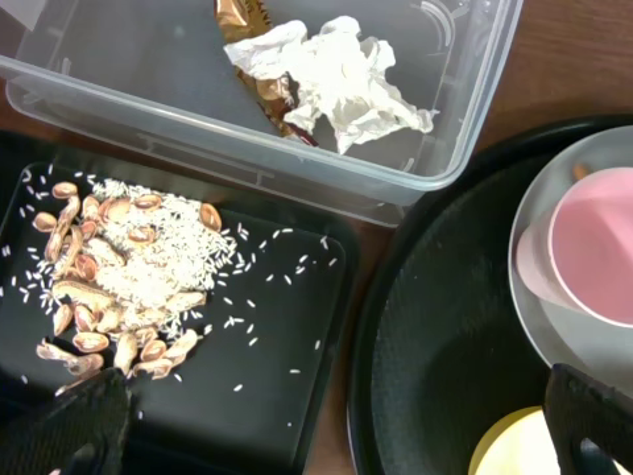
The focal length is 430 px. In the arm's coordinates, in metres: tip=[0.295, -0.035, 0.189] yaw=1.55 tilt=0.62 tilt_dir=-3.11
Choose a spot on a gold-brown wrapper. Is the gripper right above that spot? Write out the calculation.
Gold-brown wrapper: at (251, 24)
Spot straight below the gripper: (351, 338)
Offset right in the image ≈ -0.071 m
Offset up in the image ≈ 0.216 m
Image right, in the arm's axes = (cos(yaw), sin(yaw)) = (cos(1.55), sin(1.55)) = (0.021, 1.000)
Image up, in the arm's axes = (-sin(yaw), cos(yaw)) = (-1.000, 0.021)
Move = offset right × image right + offset up × image up = -0.071 × (0.021, 1.000) + 0.216 × (-1.000, 0.021) = (-0.217, -0.066) m
Target = tip + move = (0.295, -0.035) + (-0.217, -0.066) = (0.078, -0.101) m
Length of the move = √((-0.217)² + (-0.066)²) = 0.227 m
Lined up (within 0.02 m)? 0.227 ≥ 0.02, so no
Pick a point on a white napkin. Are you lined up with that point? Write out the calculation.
White napkin: at (335, 65)
Spot straight below the gripper: (351, 338)
Offset right in the image ≈ -0.010 m
Offset up in the image ≈ 0.169 m
Image right, in the arm's axes = (cos(yaw), sin(yaw)) = (cos(1.55), sin(1.55)) = (0.021, 1.000)
Image up, in the arm's axes = (-sin(yaw), cos(yaw)) = (-1.000, 0.021)
Move = offset right × image right + offset up × image up = -0.010 × (0.021, 1.000) + 0.169 × (-1.000, 0.021) = (-0.169, -0.006) m
Target = tip + move = (0.295, -0.035) + (-0.169, -0.006) = (0.126, -0.041) m
Length of the move = √((-0.169)² + (-0.006)²) = 0.169 m
Lined up (within 0.02 m)? 0.169 ≥ 0.02, so no
